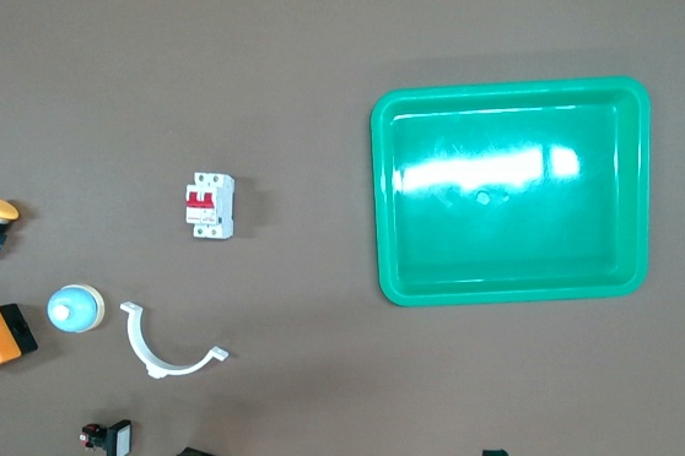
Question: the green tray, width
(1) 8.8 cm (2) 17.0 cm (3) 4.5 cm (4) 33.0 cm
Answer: 4

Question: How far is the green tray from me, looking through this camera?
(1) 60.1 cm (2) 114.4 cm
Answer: 1

